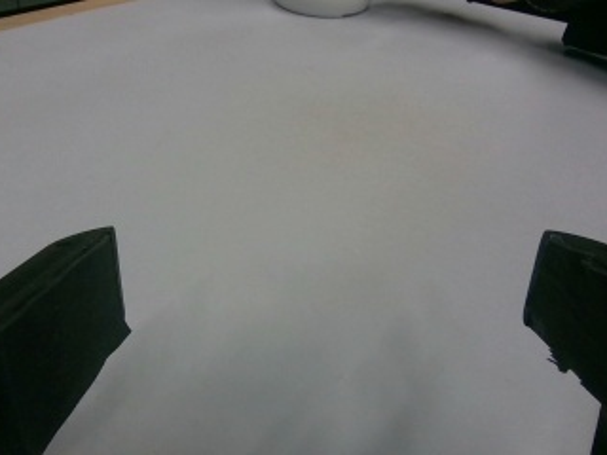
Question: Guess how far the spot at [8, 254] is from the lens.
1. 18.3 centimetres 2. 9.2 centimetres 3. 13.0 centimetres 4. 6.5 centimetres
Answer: 1

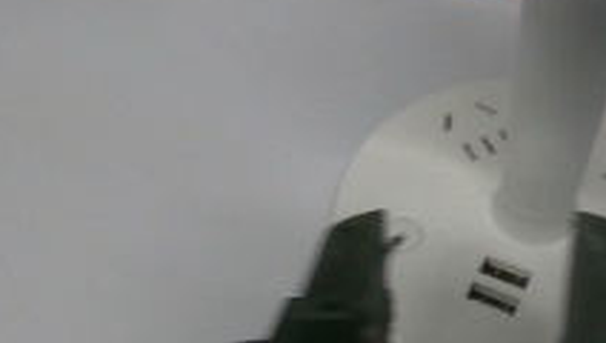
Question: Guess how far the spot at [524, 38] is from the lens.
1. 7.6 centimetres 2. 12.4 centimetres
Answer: 2

